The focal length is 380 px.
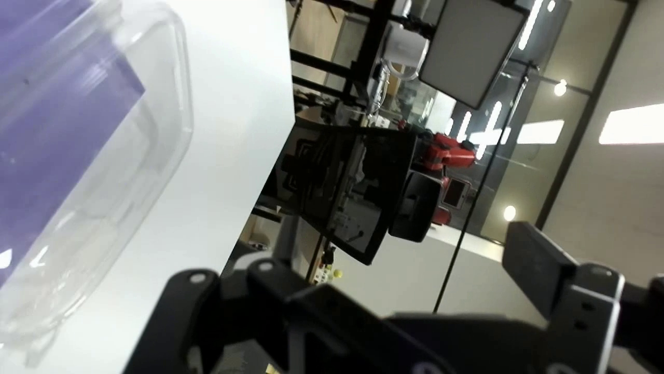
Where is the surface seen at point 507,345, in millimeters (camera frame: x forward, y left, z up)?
(87, -39, -36)

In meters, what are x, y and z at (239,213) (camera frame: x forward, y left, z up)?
(0.560, 0.139, -0.035)

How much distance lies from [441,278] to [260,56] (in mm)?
3434

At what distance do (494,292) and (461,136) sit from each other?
1673 millimetres

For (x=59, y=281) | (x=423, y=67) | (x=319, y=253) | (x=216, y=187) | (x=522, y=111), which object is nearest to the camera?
(x=59, y=281)

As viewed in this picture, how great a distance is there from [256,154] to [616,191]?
3.678 metres

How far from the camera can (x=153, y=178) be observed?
0.309m

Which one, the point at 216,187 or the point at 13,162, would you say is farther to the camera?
the point at 216,187

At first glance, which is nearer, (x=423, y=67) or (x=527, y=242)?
(x=527, y=242)

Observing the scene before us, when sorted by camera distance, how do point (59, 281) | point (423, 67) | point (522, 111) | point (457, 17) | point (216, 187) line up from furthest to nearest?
point (522, 111), point (423, 67), point (457, 17), point (216, 187), point (59, 281)

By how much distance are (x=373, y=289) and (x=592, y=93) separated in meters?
2.985

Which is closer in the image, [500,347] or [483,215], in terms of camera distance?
[500,347]

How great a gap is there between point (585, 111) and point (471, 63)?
3351 mm

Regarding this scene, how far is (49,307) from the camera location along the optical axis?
0.247 metres

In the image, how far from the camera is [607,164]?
3.417 meters

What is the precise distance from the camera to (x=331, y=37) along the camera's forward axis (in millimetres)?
3083

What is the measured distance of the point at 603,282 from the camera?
109 millimetres

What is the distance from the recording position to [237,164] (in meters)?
0.484

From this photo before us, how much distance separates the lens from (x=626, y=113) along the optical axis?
133.43 inches

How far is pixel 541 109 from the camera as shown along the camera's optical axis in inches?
158.85

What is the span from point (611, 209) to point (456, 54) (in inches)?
108.24

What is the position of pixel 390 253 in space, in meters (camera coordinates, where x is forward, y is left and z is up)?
(3.587, -0.524, -0.609)

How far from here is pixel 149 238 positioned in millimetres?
337
